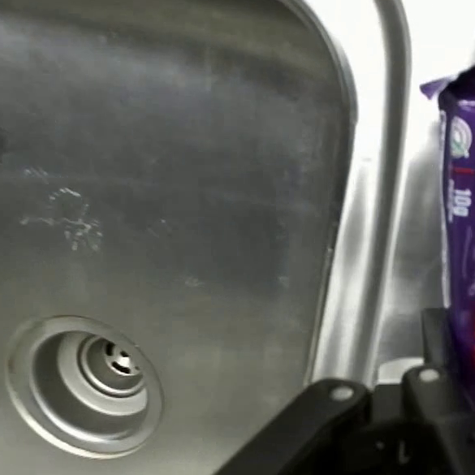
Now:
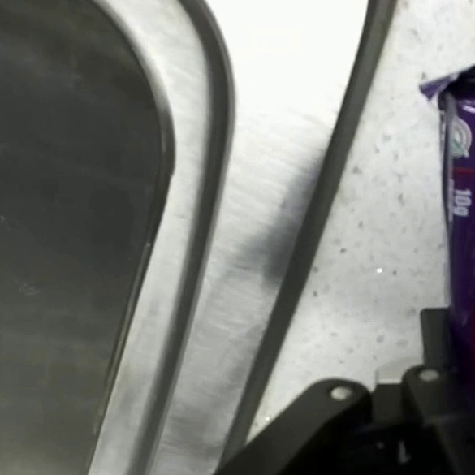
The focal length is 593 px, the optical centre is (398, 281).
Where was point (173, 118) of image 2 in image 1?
[354, 73]
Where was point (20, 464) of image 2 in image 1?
[203, 444]
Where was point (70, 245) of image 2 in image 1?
[224, 236]
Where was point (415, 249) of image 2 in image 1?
out of view
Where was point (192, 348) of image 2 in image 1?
[392, 280]
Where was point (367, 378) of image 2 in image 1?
out of view
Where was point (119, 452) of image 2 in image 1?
hidden
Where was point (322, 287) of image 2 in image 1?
out of view
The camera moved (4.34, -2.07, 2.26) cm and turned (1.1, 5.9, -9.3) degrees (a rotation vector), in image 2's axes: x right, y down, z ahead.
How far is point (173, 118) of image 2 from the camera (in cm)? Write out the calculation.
Match in image 1: (354, 73)
Lens distortion: small
With the camera's turn undone = (354, 73) rotated by (-1.1, -5.9, 9.3) degrees = (326, 74)
Disparity in x = 326 - 173 = 153 px
Pixels from centre = 326 - 398 = -72 px
Depth = (focal length * move right - pixels from centre * move ahead) / disparity = (593 * 4.34 - (-72) * 2.26) / 153 = (2573.62 - (-162.72)) / 153 = 2736.34 / 153 = 17.9 cm
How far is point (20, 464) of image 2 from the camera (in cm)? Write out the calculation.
Match in image 1: (203, 444)
Lens distortion: small
With the camera's turn undone = (203, 444) rotated by (-1.1, -5.9, 9.3) degrees = (105, 423)
Disparity in x = 105 - 20 = 85 px
Pixels from centre = 105 - 398 = -293 px
Depth = (focal length * move right - pixels from centre * move ahead) / disparity = (593 * 4.34 - (-293) * 2.26) / 85 = (2573.62 - (-662.18)) / 85 = 3235.8 / 85 = 38.1 cm
